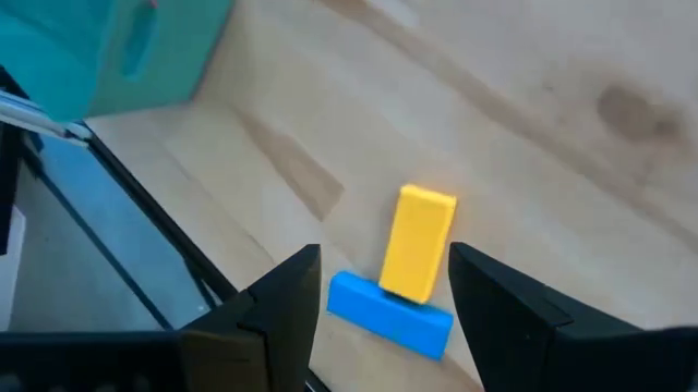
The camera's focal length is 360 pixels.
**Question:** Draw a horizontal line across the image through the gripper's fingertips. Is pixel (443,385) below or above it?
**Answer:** Below.

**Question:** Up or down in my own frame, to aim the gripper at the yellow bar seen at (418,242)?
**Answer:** Down.

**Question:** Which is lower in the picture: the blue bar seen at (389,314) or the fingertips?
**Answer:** The blue bar seen at (389,314).

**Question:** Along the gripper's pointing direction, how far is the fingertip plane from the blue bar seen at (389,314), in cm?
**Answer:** 7.4 centimeters.

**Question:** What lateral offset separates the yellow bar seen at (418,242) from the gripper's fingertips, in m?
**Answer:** 0.023 meters to the right.

